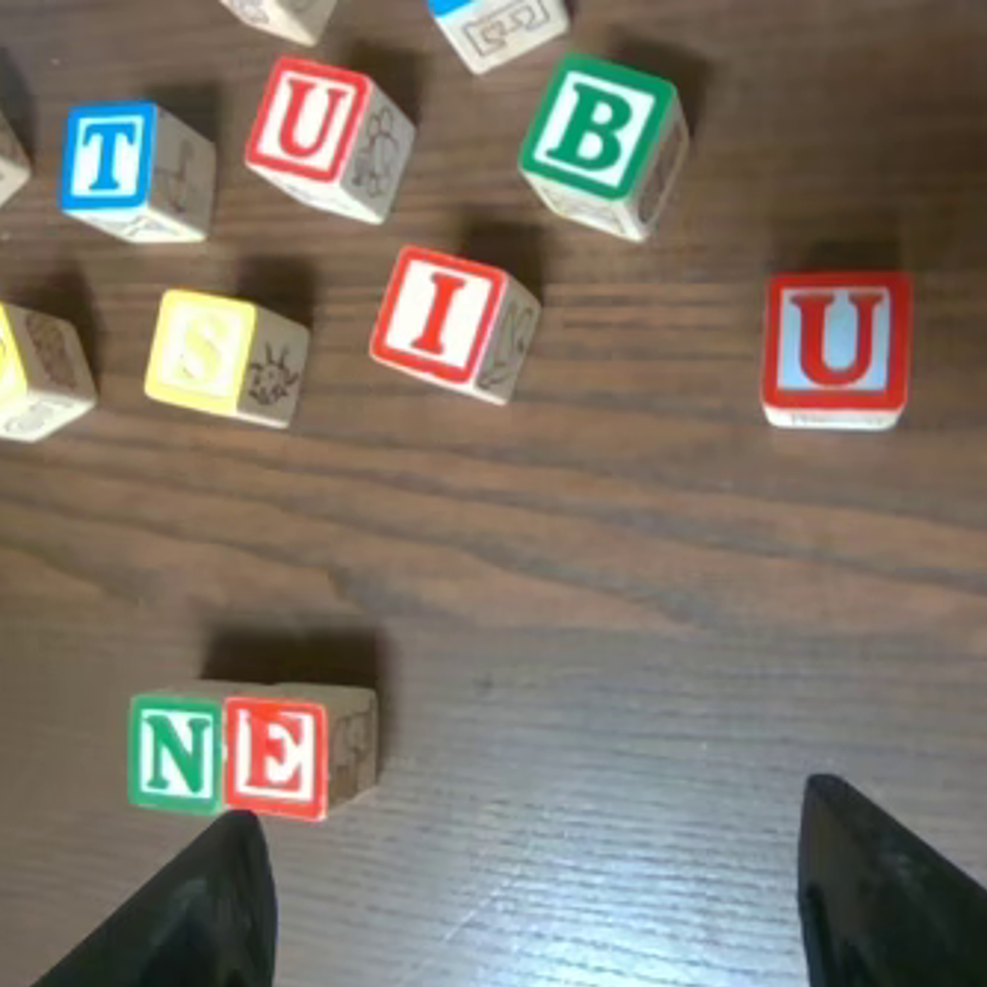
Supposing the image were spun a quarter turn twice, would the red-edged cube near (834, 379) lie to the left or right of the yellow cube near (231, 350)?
Left
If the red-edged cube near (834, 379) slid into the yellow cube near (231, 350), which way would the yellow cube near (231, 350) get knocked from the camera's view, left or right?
Left
